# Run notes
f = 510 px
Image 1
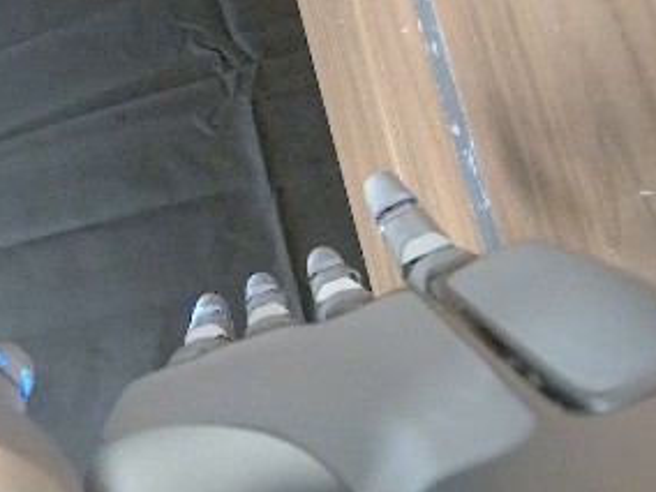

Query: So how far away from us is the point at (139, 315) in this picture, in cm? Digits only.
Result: 46.7
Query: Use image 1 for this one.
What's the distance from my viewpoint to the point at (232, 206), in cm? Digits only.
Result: 48.7
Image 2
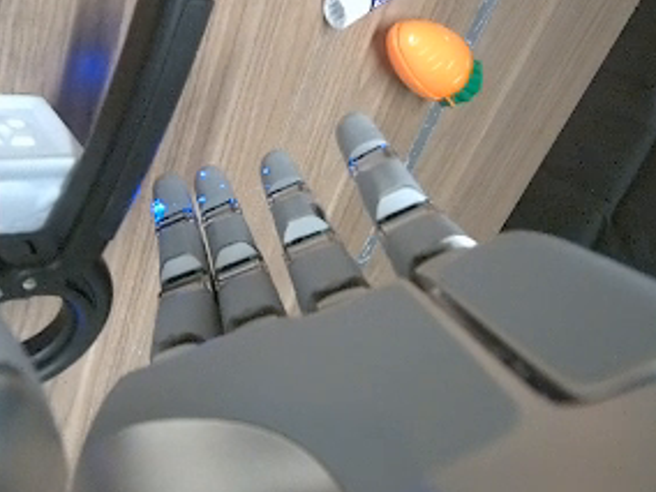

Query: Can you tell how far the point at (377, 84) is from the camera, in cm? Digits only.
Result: 35.5
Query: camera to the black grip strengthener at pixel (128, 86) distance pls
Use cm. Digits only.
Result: 14.2
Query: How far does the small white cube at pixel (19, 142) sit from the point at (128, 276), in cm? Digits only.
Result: 13.5
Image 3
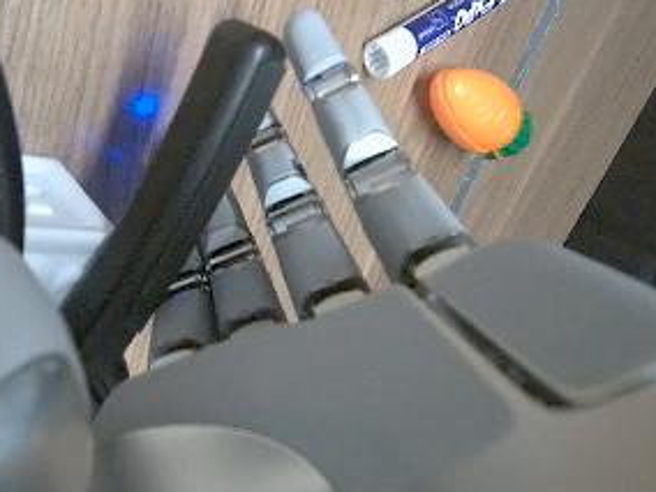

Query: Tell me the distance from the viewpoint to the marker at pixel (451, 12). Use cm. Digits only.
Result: 27.3
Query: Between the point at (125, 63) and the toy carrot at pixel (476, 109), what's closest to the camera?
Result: point at (125, 63)
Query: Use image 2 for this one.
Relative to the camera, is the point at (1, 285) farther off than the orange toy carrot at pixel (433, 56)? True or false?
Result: False.
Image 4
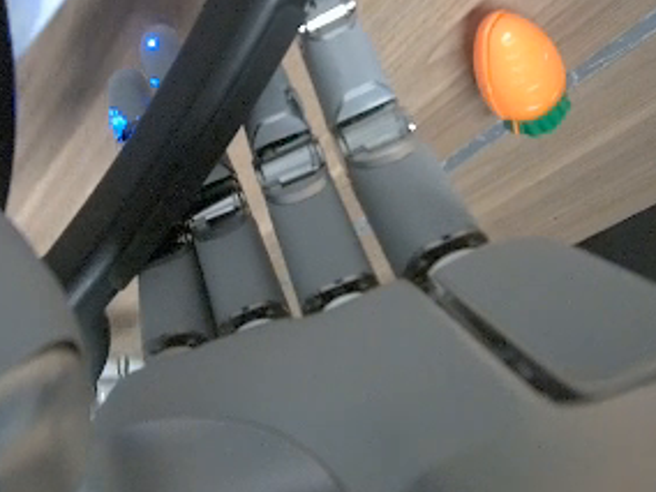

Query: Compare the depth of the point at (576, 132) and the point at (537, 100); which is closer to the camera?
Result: point at (537, 100)
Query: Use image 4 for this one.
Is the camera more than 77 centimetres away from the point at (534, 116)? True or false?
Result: False.
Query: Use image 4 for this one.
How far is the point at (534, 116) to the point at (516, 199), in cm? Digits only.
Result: 17.5
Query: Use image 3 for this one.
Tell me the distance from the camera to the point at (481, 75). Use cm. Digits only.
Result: 30.8
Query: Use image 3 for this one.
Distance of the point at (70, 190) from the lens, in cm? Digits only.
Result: 15.4
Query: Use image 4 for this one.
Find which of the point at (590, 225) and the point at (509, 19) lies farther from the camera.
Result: point at (590, 225)
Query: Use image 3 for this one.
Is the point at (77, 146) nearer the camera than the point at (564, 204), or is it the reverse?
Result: point at (77, 146)
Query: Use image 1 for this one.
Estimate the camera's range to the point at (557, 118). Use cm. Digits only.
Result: 19.7
